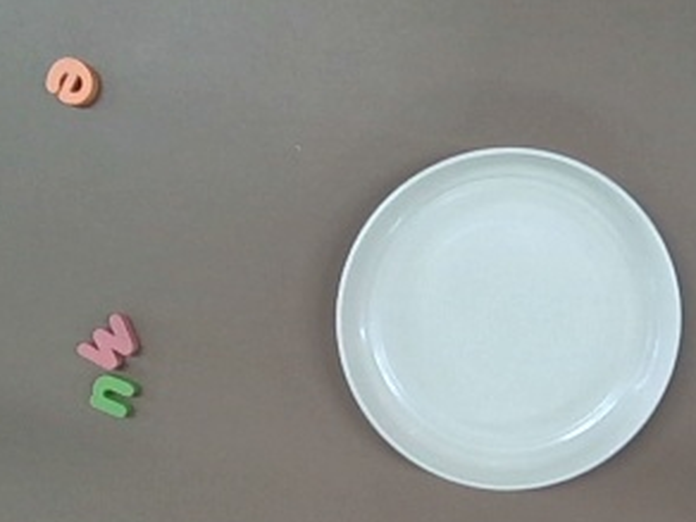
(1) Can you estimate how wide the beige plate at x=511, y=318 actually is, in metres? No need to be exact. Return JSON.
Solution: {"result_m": 0.20}
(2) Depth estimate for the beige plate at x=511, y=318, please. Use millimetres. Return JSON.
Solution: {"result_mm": 551}
